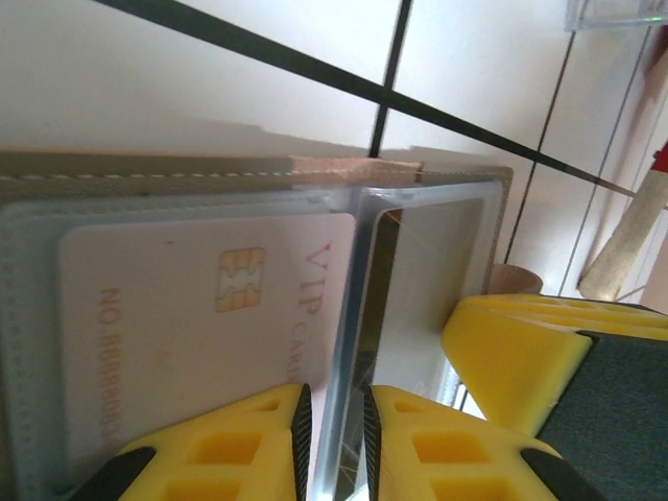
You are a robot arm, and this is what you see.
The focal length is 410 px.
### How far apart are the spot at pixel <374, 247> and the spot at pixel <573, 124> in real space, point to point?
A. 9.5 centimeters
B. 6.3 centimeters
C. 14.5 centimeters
C

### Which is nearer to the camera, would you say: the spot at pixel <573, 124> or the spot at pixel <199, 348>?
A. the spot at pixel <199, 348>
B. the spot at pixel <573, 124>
A

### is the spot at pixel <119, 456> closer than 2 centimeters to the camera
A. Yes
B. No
B

